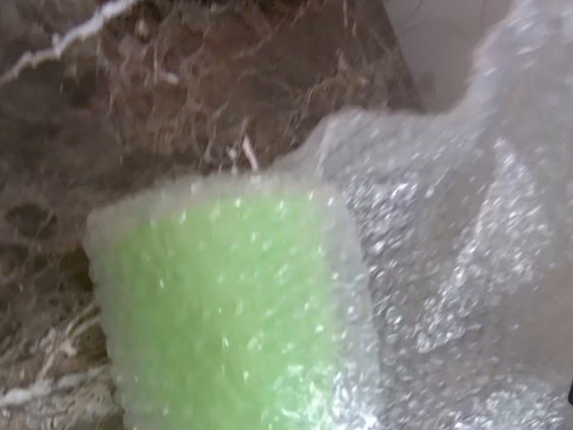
depth of the spot at pixel (x=290, y=18)
about 338 mm
Which of the two, the spot at pixel (x=292, y=262) or the spot at pixel (x=55, y=135), is further from the camera?
the spot at pixel (x=55, y=135)
I want to know how far the spot at pixel (x=159, y=170) is from the camera.
about 226 mm
